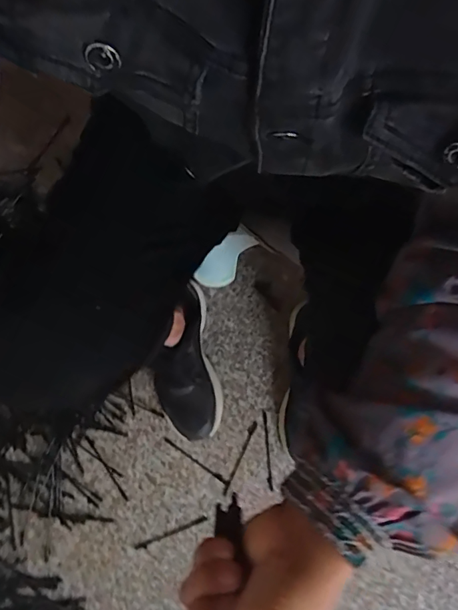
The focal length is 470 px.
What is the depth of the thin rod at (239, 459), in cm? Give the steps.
Edges: (255, 421), (222, 494)
Actual size: about 12.4 cm
Apparent size = sqrt((255 - 222)^2 + (494 - 421)^2) = 80 px
Distance = focal length * actual size / apparent size = 470 * 12.4 / 80 = 72.8 cm
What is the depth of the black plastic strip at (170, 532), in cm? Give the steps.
Edges: (134, 549), (207, 517)
Actual size: about 12.1 cm
Apparent size = sqrt((207 - 134)^2 + (549 - 517)^2) = 80 px
Distance = focal length * actual size / apparent size = 470 * 12.1 / 80 = 71.1 cm
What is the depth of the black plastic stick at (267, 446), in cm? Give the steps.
Edges: (263, 409), (270, 491)
Actual size: about 12.8 cm
Apparent size = sqrt((270 - 263)^2 + (491 - 409)^2) = 82 px
Distance = focal length * actual size / apparent size = 470 * 12.8 / 82 = 73.4 cm
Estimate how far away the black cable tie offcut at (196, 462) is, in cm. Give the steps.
Edges: (164, 438), (226, 482)
Actual size: about 11.8 cm
Apparent size = sqrt((226 - 164)^2 + (482 - 438)^2) = 76 px
Distance = focal length * actual size / apparent size = 470 * 11.8 / 76 = 73.0 cm
